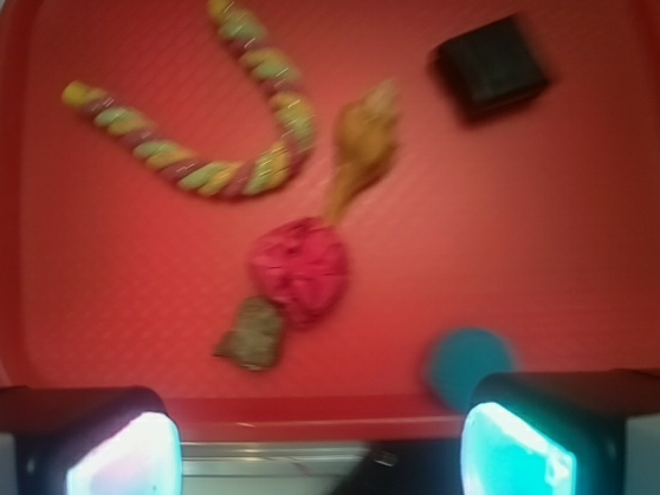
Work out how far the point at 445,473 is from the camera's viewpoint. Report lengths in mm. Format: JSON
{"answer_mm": 184}
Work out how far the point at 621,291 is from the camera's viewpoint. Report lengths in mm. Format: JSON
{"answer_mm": 208}
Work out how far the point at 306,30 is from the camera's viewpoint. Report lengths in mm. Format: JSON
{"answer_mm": 223}
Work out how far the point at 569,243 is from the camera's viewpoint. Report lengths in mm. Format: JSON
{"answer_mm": 210}
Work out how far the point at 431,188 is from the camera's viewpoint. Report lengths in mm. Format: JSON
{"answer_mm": 213}
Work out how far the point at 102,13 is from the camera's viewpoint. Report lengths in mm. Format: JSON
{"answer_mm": 226}
